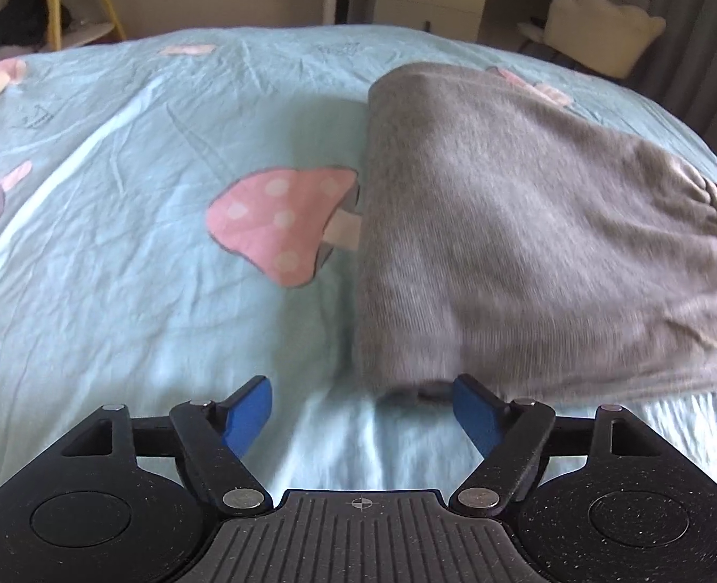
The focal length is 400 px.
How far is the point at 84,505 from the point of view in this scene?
0.167 ft

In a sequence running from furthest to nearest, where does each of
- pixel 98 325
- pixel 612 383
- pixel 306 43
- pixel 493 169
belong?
pixel 306 43, pixel 493 169, pixel 98 325, pixel 612 383

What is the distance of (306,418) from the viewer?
0.171m

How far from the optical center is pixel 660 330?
15.1 cm

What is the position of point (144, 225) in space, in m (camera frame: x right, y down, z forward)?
(-0.136, -0.042, 0.227)

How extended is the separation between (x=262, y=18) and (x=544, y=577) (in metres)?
1.950

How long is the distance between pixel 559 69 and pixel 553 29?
86.7cm

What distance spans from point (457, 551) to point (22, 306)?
26.0 centimetres

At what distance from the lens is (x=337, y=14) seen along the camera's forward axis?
1.285 m

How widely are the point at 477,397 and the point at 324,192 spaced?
0.621 ft

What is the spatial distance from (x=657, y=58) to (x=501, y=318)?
1.767m

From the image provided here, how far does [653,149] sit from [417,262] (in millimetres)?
231

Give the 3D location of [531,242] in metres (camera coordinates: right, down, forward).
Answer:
(0.086, -0.024, 0.187)

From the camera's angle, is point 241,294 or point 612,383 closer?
point 612,383

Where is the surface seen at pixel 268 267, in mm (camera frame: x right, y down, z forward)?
(-51, -13, 222)

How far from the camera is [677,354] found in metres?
0.149

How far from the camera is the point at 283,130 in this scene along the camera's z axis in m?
0.300

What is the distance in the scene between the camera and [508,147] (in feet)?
0.759

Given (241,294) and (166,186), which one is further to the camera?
(166,186)

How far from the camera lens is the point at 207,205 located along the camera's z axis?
0.243m

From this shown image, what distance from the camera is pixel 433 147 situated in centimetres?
21.7

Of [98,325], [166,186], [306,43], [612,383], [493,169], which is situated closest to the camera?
[612,383]

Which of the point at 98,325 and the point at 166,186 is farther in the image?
the point at 166,186
